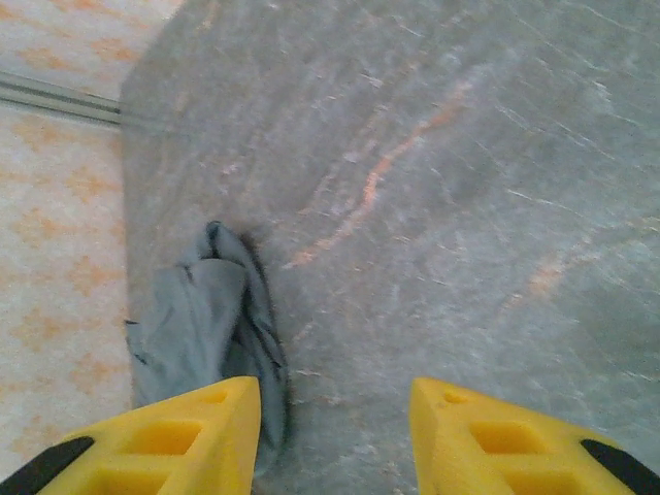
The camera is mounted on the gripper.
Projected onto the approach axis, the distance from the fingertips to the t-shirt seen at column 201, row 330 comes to 16.7 centimetres.
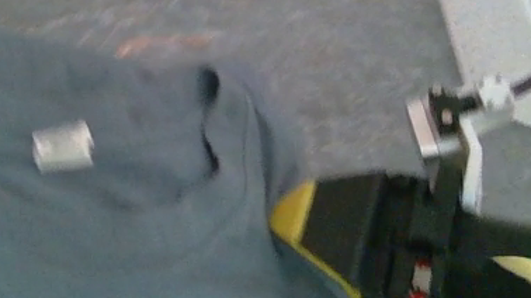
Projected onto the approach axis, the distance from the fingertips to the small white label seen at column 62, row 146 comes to 18.4 centimetres.
